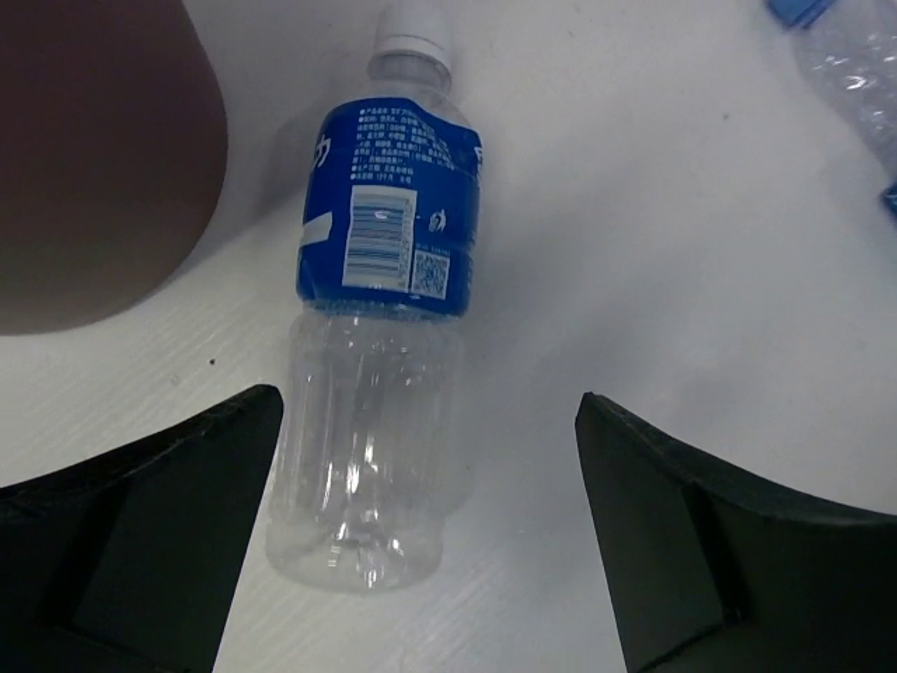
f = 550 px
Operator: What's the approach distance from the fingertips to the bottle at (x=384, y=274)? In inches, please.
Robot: The bottle at (x=384, y=274) is 1.8 inches ahead.
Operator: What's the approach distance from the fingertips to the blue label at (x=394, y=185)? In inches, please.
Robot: The blue label at (x=394, y=185) is 2.7 inches ahead.
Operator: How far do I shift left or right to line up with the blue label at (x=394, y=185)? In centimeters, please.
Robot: 1.2 centimeters to the left.
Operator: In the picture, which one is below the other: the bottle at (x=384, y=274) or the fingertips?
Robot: In the picture, the fingertips are below the bottle at (x=384, y=274).
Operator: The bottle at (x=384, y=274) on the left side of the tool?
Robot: Yes
